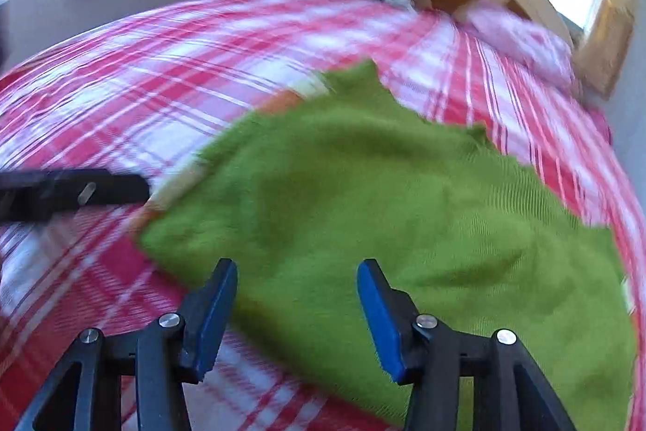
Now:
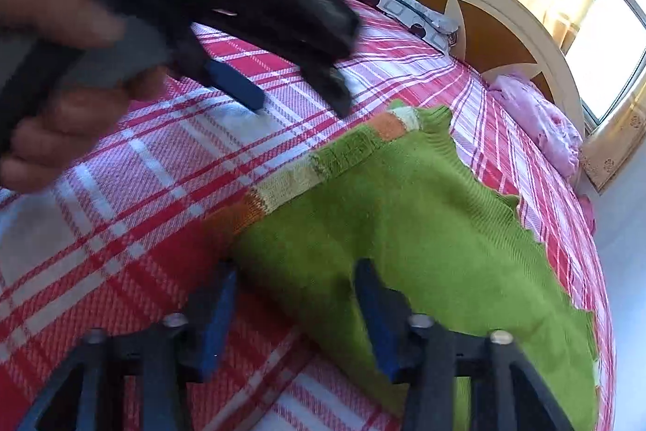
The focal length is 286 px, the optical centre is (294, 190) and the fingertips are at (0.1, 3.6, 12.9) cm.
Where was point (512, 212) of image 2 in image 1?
[476, 143]
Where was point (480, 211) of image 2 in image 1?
[426, 152]
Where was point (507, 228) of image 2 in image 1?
[472, 161]
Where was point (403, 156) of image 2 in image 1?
[305, 124]
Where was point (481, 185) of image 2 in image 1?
[435, 125]
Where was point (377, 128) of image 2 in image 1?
[263, 105]
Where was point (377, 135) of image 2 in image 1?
[262, 114]
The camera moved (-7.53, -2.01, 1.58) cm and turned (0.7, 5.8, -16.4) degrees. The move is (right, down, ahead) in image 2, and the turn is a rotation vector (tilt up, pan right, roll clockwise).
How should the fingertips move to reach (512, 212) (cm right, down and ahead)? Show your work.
Match in image 1: (476, 143)
Lens distortion: too large to triangulate
Depth by eye ≈ 24.6 cm
Right of the camera ≈ 24.0 cm
Down from the camera ≈ 2.5 cm
From the fingertips = (right, down, depth) − fingertips = (24.0, 2.5, 24.6) − (0.1, 3.6, 12.9) = (23.9, -1.1, 11.7) cm
Between the fingers? no
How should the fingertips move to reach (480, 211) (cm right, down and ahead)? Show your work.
Match in image 1: (426, 152)
Lens distortion: too large to triangulate
Depth by eye ≈ 21.1 cm
Right of the camera ≈ 16.3 cm
Down from the camera ≈ 1.9 cm
From the fingertips = (right, down, depth) − fingertips = (16.3, 1.9, 21.1) − (0.1, 3.6, 12.9) = (16.2, -1.7, 8.2) cm
Between the fingers? no
